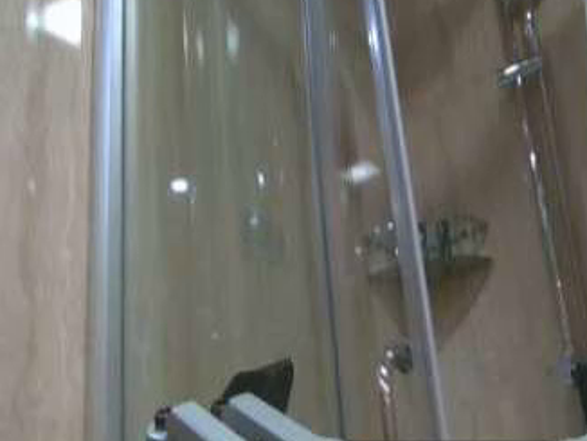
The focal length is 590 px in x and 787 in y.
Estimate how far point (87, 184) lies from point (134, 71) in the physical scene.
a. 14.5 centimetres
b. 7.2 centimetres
a.
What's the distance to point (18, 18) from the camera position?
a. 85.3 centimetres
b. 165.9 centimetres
a.
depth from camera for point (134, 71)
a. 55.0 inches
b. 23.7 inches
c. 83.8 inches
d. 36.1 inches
d.
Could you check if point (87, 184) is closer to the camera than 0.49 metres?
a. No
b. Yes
a.
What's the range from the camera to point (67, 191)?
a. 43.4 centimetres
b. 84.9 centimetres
b.
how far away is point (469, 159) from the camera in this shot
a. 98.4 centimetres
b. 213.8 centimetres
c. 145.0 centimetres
c.
